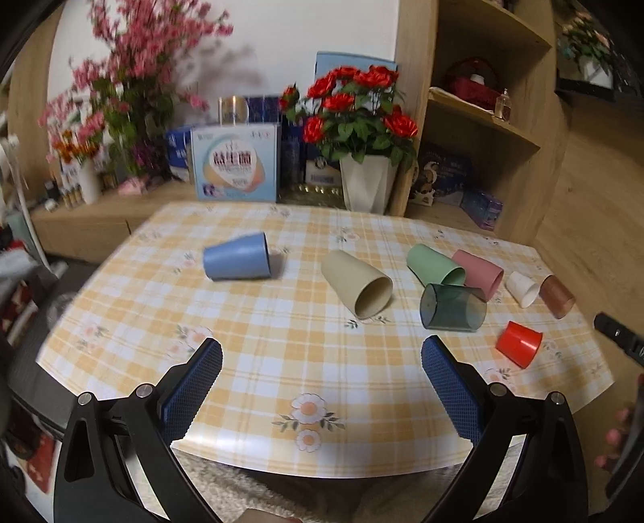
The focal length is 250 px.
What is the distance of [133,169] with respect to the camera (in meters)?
0.77

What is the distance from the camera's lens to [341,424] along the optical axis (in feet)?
0.75

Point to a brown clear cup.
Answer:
(557,296)

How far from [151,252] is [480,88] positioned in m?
1.06

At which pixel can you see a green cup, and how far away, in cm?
(434, 266), 38.6 cm

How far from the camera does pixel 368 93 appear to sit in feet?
1.39

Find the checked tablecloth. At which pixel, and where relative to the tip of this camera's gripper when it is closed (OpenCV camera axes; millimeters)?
(282, 362), offset (-47, 83, 158)

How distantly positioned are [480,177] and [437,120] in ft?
0.95

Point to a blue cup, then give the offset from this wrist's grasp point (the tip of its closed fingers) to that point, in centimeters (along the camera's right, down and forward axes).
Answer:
[236,262], offset (-12.8, -4.2, 23.7)

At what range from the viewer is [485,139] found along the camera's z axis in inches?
29.35

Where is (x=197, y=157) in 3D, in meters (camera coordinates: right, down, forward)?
(-0.379, -0.339, 0.640)

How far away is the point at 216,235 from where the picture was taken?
1.663 feet

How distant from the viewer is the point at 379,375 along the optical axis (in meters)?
0.28

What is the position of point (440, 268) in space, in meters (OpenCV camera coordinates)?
(0.197, 0.001, 0.375)

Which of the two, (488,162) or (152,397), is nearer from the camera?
(152,397)

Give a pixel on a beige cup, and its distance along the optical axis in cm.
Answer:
[356, 289], 32.4 cm

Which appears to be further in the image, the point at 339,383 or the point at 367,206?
the point at 367,206

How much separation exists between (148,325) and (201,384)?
302mm

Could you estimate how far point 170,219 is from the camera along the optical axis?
1.819 feet

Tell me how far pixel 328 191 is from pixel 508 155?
2.230ft

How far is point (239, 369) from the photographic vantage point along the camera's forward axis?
27.3 centimetres

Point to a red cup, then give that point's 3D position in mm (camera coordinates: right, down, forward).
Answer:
[519, 343], at (300, 114, 271)

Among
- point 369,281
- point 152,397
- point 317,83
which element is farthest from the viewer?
point 317,83
